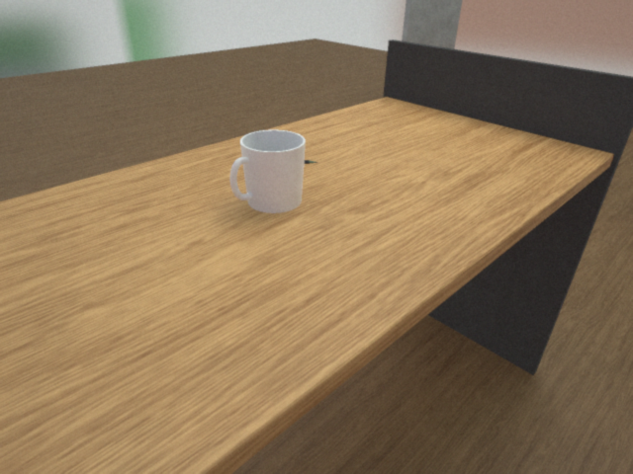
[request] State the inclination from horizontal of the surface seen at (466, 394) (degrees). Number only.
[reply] 0
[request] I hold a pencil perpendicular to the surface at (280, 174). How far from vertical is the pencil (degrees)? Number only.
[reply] 87
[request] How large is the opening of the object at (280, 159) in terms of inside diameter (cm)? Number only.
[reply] 9.2
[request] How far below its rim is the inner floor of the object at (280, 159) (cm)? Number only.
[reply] 9.6
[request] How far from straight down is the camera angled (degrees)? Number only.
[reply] 58
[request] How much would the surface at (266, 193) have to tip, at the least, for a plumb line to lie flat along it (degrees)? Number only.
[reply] 4
